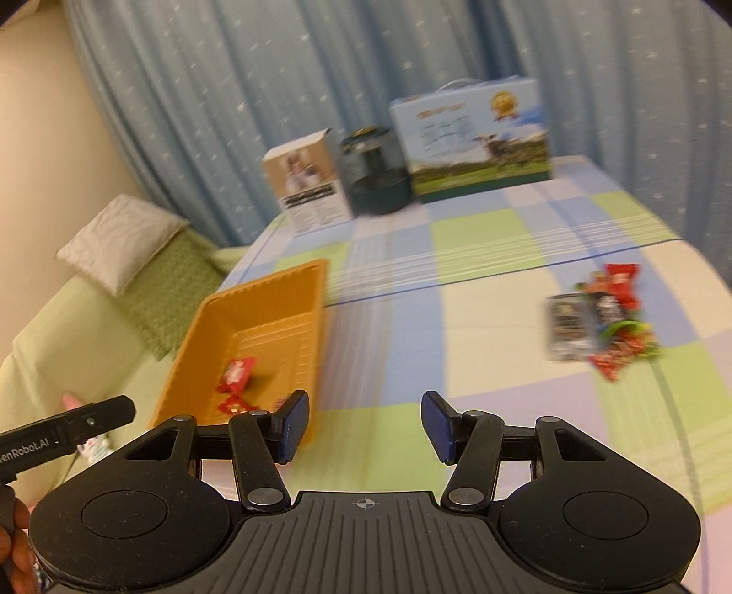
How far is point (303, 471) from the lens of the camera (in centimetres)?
30.5

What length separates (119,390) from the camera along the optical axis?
1.111 meters

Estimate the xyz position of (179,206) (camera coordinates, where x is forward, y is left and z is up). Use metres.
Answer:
(1.368, 0.859, 0.512)

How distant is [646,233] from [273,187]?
67.4 centimetres

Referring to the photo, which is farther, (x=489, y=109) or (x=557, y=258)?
(x=489, y=109)

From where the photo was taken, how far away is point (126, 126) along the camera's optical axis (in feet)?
3.584

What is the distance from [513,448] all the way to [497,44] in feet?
2.899

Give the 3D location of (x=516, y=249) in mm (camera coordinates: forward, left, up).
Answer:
(443, -213, 94)

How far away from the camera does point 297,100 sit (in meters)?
0.854

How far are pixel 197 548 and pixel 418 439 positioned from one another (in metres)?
0.276

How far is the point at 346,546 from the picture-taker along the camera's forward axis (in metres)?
0.045

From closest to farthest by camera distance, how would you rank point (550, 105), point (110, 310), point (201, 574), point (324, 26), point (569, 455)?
point (201, 574), point (569, 455), point (550, 105), point (324, 26), point (110, 310)

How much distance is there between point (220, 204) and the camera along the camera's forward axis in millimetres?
1273

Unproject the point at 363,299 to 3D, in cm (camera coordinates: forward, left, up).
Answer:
(47.6, 0.2, 2.4)

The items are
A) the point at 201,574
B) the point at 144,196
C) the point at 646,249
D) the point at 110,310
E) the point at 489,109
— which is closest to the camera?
the point at 201,574

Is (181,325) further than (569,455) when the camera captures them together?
Yes

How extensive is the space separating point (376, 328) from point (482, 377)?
15.1 centimetres

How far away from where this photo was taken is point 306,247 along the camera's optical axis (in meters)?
0.660

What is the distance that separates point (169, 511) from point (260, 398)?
1.200 feet

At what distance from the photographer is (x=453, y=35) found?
53.2 centimetres

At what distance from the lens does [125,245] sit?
101.9 cm

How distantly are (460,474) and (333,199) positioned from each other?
656 millimetres
